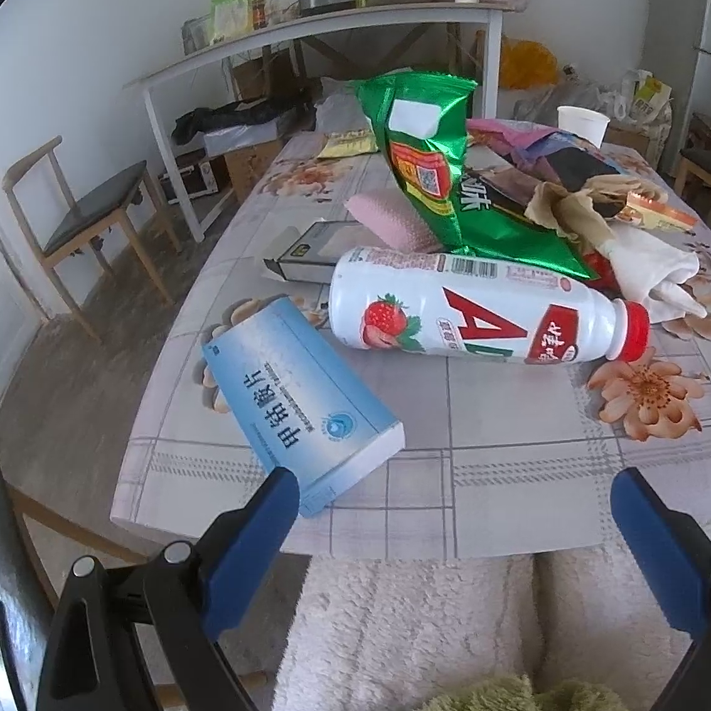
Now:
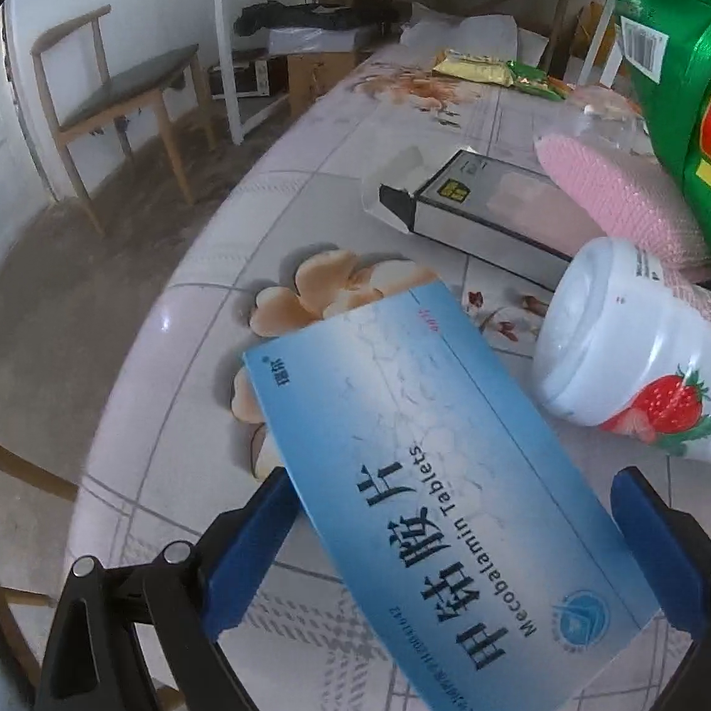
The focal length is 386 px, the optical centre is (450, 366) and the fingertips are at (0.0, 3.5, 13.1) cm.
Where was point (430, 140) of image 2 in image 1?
[308, 217]
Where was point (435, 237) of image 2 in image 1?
[300, 279]
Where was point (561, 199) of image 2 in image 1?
[366, 234]
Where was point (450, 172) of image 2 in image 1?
[303, 239]
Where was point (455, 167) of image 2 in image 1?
[307, 235]
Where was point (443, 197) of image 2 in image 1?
[293, 256]
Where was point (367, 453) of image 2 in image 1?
[248, 369]
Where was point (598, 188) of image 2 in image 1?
[375, 220]
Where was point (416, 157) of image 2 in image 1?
[294, 233]
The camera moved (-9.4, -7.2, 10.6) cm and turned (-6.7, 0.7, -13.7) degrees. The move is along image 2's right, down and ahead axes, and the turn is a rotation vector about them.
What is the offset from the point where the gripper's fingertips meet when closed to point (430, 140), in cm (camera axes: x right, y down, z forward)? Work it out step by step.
Match in image 1: (308, 217)
Lens distortion: too large to triangulate
Estimated depth ≈ 23.4 cm
Right of the camera ≈ -1.4 cm
Down from the camera ≈ -15.7 cm
From the fingertips = (right, down, depth) - fingertips = (-1.4, -15.7, 23.4) - (0.0, 3.5, 13.1) = (-1.4, -19.2, 10.3) cm
Between the fingers? no
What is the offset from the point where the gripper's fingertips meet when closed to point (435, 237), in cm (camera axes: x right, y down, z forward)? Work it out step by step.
Match in image 1: (300, 279)
Lens distortion: too large to triangulate
Estimated depth ≈ 16.5 cm
Right of the camera ≈ -0.6 cm
Down from the camera ≈ -5.7 cm
From the fingertips = (right, down, depth) - fingertips = (-0.6, -5.7, 16.5) - (0.0, 3.5, 13.1) = (-0.6, -9.2, 3.4) cm
Between the fingers? no
